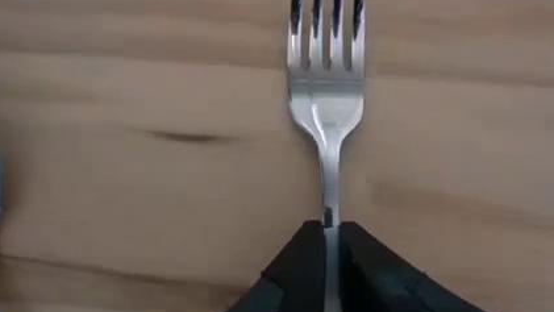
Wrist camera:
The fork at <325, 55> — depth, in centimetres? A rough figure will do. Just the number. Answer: 11
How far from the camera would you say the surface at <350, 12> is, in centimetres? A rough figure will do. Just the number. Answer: 12
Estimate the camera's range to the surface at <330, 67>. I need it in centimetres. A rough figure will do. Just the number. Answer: 11
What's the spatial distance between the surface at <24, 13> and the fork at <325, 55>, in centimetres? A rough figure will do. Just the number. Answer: 9
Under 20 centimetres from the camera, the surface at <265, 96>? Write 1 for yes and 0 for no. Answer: 1
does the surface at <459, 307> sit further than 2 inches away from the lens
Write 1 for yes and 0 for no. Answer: 1
